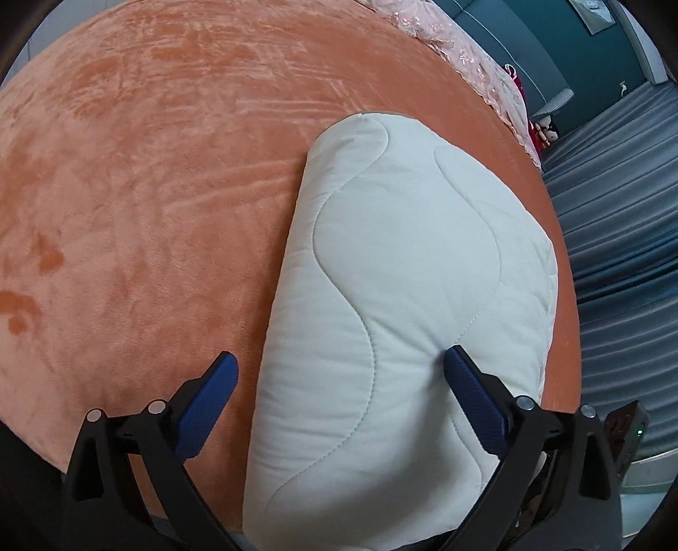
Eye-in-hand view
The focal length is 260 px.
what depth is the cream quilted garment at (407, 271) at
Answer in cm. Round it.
13

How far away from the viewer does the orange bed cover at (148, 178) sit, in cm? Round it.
14

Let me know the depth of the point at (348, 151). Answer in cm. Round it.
17

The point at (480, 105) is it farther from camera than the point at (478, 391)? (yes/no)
yes

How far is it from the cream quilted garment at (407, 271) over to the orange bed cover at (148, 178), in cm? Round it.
19

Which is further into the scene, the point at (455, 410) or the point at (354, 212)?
point at (354, 212)

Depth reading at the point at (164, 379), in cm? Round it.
12

